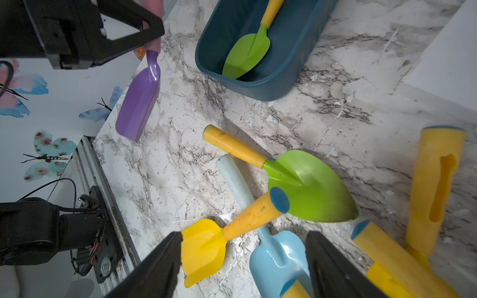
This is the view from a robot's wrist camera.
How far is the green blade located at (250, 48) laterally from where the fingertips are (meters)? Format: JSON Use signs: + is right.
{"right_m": 0.016}
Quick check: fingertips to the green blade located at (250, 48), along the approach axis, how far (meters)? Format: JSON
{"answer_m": 0.260}
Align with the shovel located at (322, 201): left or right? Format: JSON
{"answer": "right"}
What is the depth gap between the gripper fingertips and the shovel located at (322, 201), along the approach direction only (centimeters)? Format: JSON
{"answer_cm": 8.1}
